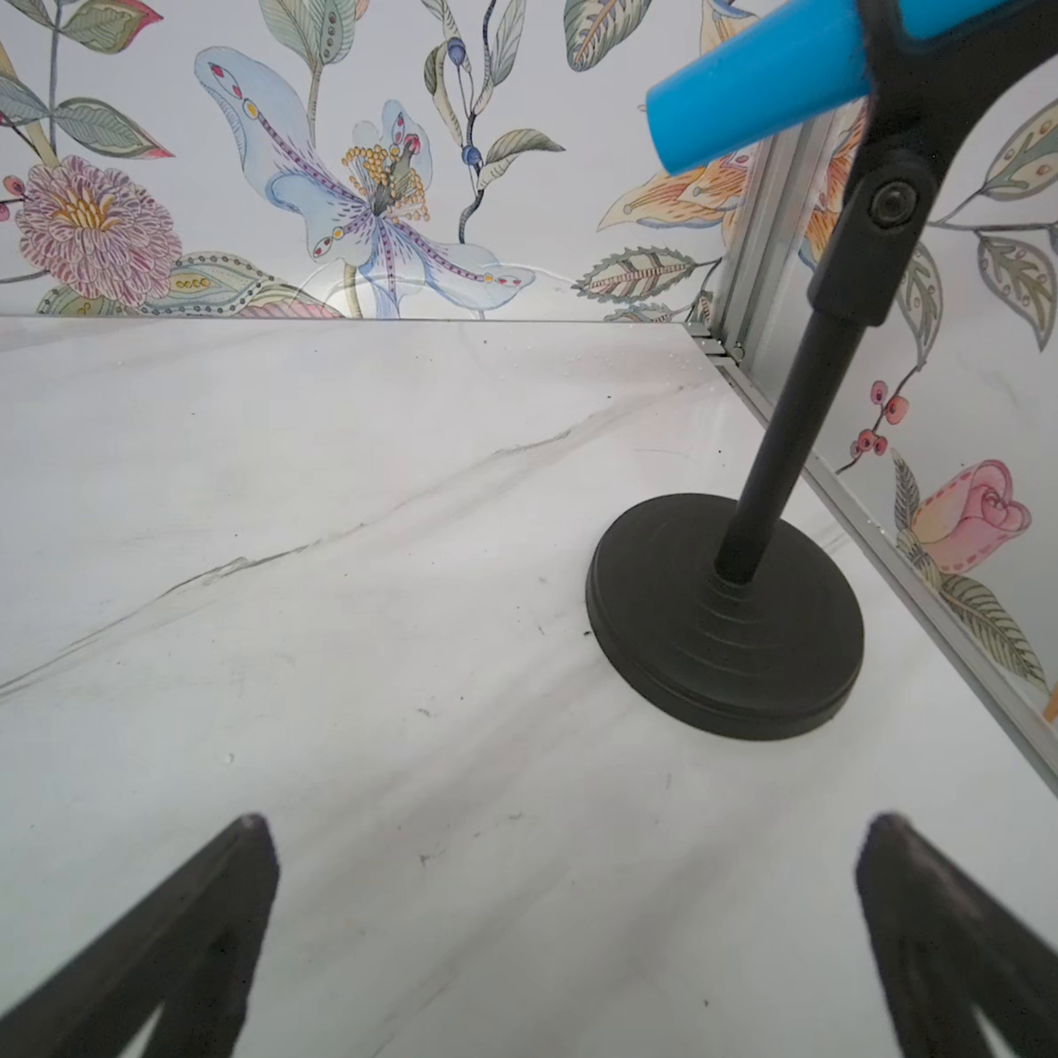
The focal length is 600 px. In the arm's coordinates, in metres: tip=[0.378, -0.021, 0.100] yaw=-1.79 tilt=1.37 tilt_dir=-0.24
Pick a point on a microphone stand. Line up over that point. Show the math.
Microphone stand: at (729, 611)
Where the gripper would land: (527, 1028)
Offset right in the picture ≈ 0.071 m
Offset up in the picture ≈ 0.121 m
Picture right, in the arm's axes = (cos(yaw), sin(yaw)) = (cos(-1.79), sin(-1.79)) = (-0.217, -0.976)
Picture up, in the arm's axes = (-sin(yaw), cos(yaw)) = (0.976, -0.217)
Move = offset right · picture right + offset up · picture up = 0.071 · (-0.217, -0.976) + 0.121 · (0.976, -0.217) = (0.103, -0.096) m
Target = tip + move = (0.378, -0.021) + (0.103, -0.096) = (0.481, -0.117) m
Length of the move = √(0.103² + (-0.096)²) = 0.141 m
Already lined up (within 0.02 m)? 0.141 ≥ 0.02, so no
